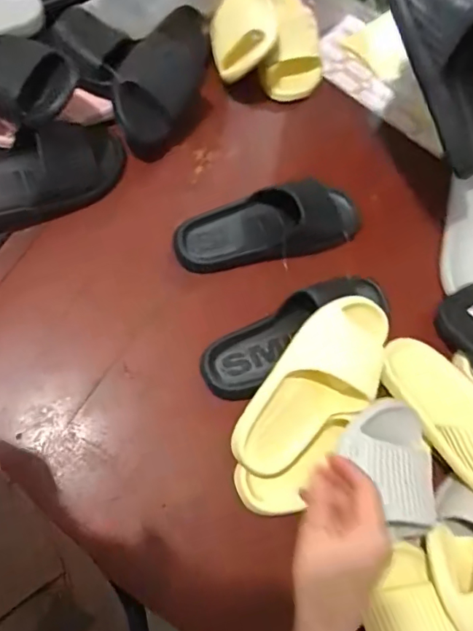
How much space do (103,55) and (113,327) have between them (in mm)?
437

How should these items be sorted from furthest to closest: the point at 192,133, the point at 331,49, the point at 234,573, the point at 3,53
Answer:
1. the point at 331,49
2. the point at 192,133
3. the point at 3,53
4. the point at 234,573

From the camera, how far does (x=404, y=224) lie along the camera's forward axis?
0.808m

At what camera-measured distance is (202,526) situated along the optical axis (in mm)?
585

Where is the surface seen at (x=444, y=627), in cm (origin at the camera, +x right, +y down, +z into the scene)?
(20.0, 32.5, 50.9)

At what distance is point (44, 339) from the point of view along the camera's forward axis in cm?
63.8

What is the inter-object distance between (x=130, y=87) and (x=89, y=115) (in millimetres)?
80

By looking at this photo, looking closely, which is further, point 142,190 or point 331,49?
point 331,49

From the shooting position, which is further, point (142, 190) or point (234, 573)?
point (142, 190)

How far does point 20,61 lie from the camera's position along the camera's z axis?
61.8cm

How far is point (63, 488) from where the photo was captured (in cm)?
55.6

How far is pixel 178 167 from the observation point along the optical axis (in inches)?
30.37

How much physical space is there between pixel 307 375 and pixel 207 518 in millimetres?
223

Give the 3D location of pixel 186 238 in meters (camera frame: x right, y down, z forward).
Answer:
(-0.090, -0.108, 0.710)

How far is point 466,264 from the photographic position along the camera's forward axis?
745mm

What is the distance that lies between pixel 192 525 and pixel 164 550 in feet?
0.153

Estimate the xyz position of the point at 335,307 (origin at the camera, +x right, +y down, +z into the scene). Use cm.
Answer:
(10.5, -0.4, 61.9)

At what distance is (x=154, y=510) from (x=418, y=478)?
308 mm

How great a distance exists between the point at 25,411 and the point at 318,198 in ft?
1.639

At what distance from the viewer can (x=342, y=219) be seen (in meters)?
0.729

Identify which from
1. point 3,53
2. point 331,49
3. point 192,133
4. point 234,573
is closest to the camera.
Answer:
point 234,573

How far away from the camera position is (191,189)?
2.511ft

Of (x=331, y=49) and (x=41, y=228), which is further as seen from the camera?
(x=331, y=49)
